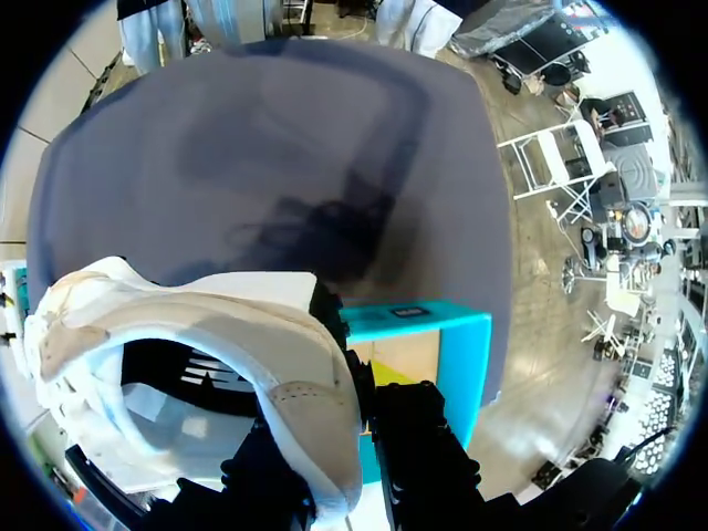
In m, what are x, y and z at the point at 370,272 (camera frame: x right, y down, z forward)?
(0.032, 0.003, 0.408)

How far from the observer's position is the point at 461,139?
1.457ft

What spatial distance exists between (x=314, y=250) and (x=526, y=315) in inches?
77.16

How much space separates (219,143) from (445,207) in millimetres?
460

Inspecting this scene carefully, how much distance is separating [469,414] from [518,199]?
1801 millimetres

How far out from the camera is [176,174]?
32.2cm

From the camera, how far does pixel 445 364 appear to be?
1.386 ft

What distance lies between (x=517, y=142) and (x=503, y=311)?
1.662 m

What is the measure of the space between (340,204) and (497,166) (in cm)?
42.7

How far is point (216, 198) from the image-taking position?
0.345 m

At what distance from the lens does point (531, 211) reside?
4.966 feet

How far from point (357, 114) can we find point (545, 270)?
2151 mm

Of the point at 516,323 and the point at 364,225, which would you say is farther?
the point at 516,323

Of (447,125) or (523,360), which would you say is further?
(523,360)

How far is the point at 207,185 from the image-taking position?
1.113ft

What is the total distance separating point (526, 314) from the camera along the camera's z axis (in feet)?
5.066

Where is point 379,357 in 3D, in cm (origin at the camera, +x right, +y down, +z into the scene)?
(5.3, 16.3, 41.6)

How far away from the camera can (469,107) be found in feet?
1.480

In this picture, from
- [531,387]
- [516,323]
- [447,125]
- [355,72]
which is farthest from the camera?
[531,387]

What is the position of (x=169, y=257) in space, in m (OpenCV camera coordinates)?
(-0.329, -0.025, 0.329)

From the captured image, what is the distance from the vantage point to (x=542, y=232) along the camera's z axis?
156.0cm

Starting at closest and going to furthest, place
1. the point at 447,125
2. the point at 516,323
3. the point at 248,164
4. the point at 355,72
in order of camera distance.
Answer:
the point at 248,164
the point at 355,72
the point at 447,125
the point at 516,323

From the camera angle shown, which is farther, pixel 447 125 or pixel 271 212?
pixel 447 125
